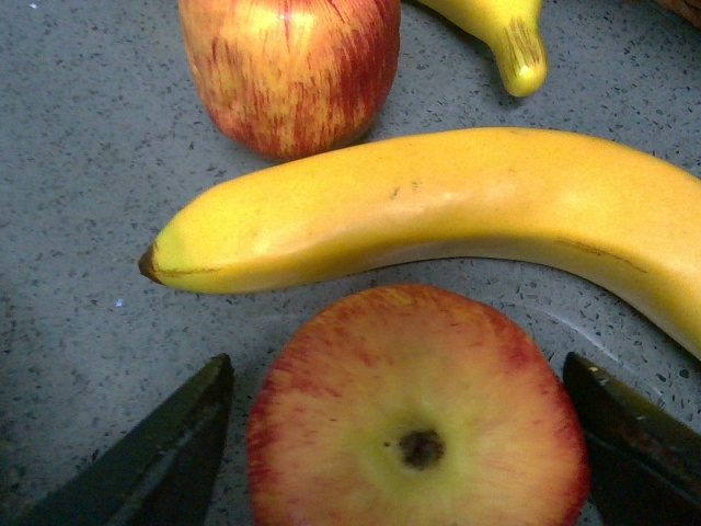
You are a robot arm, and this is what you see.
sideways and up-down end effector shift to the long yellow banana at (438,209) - Right: 0.6 inches, then up: 1.0 inches
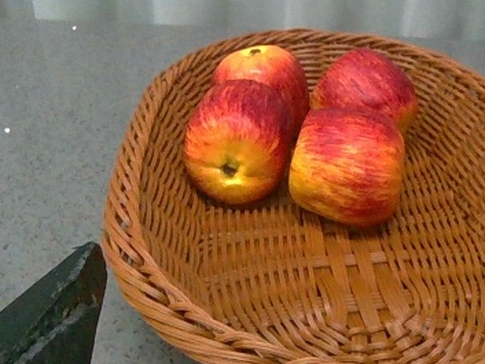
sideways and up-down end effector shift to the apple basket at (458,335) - Right: 3.0 inches, then down: 5.5 inches
